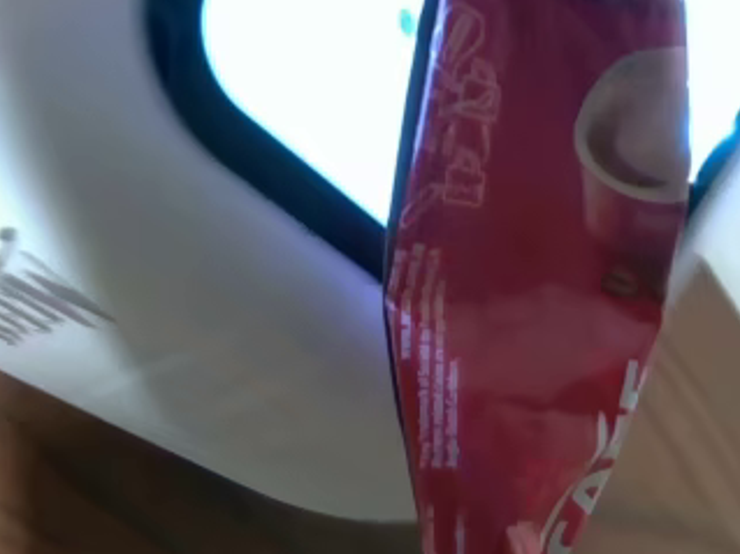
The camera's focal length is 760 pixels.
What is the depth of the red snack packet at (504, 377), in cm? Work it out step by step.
True span ~ 2.3 cm
Endpoints: (395, 355), (634, 404)
Span in pixels = sqrt((634 - 395)**2 + (404 - 355)**2) = 244 px
Depth = focal length * true span / span in pixels = 760 * 2.3 / 244 = 7.2 cm
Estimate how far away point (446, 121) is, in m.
0.066
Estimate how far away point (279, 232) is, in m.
0.078
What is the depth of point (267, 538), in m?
0.149
